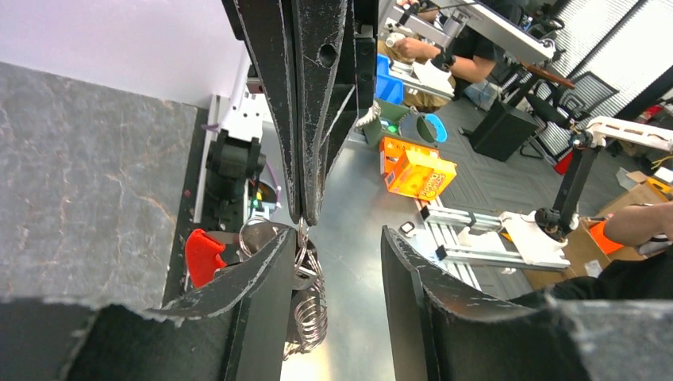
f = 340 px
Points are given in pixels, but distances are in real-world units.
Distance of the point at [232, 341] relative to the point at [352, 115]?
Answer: approx. 0.166 m
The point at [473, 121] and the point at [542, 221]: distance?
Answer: approx. 3.011 m
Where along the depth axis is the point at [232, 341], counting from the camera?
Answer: approx. 0.062 m
